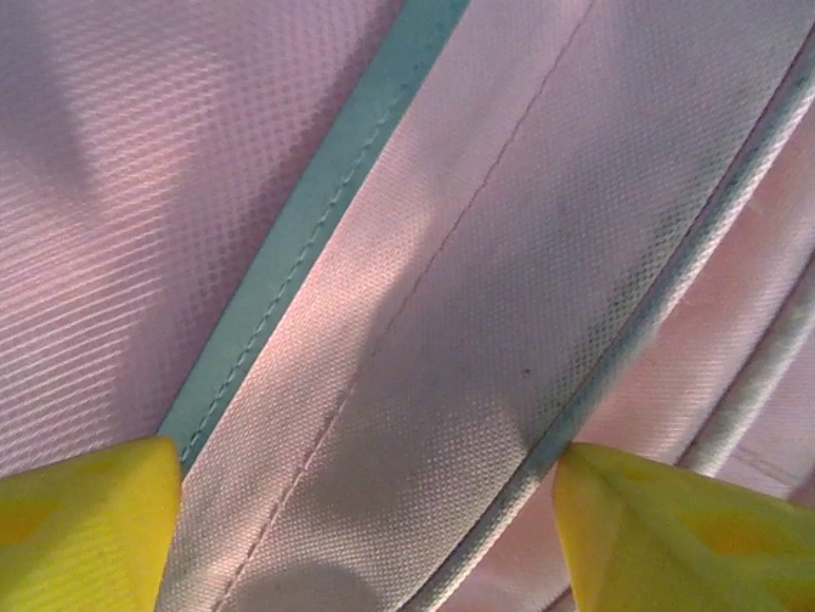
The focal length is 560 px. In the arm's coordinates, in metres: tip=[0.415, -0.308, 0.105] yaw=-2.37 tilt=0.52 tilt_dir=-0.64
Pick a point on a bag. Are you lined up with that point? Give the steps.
Bag: pixel (471, 284)
Going straight down, the gripper lands at: (365, 467)
Offset right in the picture ≈ 0.018 m
Offset up in the picture ≈ 0.031 m
Picture right, in the arm's axes = (cos(yaw), sin(yaw)) = (cos(-2.37), sin(-2.37)) = (-0.717, -0.697)
Picture up, in the arm's axes = (-sin(yaw), cos(yaw)) = (0.697, -0.717)
Move = offset right * picture right + offset up * picture up = 0.018 * (-0.717, -0.697) + 0.031 * (0.697, -0.717) = (0.009, -0.035) m
Target = tip + move = (0.415, -0.308) + (0.009, -0.035) = (0.424, -0.343) m
Length of the move = sqrt(0.009^2 + (-0.035)^2) = 0.036 m
Lined up (within 0.02 m)? 0.036 >= 0.02, so no
